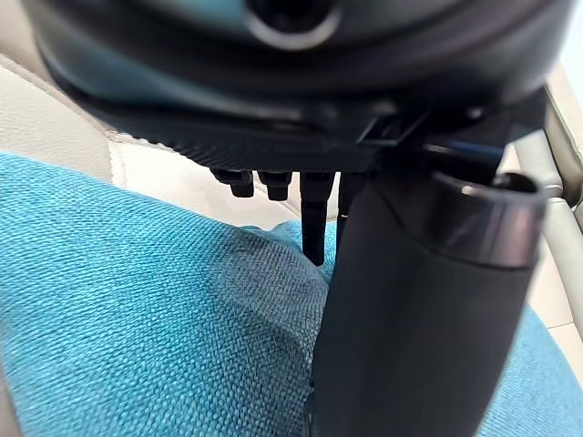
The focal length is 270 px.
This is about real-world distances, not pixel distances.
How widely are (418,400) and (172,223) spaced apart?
0.324 ft

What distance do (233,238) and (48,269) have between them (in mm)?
59

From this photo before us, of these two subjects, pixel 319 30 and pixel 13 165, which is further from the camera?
pixel 13 165

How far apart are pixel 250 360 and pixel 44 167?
0.364 feet

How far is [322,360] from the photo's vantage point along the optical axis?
7.7 cm

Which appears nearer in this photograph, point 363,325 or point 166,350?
point 363,325

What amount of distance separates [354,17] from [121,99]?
0.137 ft

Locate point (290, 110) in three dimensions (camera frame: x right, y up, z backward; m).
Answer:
(-0.002, 0.023, -0.051)

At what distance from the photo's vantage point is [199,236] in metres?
0.108

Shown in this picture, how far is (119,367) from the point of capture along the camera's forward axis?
0.079m

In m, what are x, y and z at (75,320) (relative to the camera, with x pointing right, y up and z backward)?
(-0.068, -0.026, -0.081)

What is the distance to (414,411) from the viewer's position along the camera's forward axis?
0.061 m

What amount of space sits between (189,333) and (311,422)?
51 mm

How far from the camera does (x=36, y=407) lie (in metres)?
0.074

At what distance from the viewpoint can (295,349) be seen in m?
0.103

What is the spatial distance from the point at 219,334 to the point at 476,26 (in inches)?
4.20

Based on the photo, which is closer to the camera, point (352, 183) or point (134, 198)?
point (352, 183)

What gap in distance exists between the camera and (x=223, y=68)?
0.143ft

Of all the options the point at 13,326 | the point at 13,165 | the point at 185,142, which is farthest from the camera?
the point at 13,165

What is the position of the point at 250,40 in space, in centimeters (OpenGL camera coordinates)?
(-0.8, 2.9, -4.0)

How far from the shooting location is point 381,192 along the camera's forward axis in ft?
0.200

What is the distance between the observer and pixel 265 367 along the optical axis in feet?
0.324

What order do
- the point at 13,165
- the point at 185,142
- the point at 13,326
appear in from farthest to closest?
the point at 13,165 > the point at 13,326 > the point at 185,142
